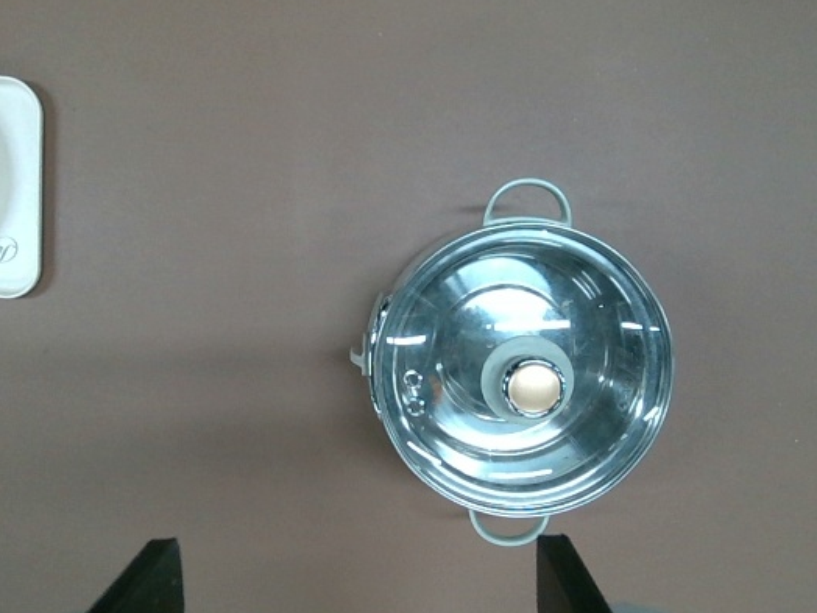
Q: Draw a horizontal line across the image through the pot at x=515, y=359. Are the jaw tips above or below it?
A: below
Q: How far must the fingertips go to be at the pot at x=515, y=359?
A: approx. 29.9 centimetres
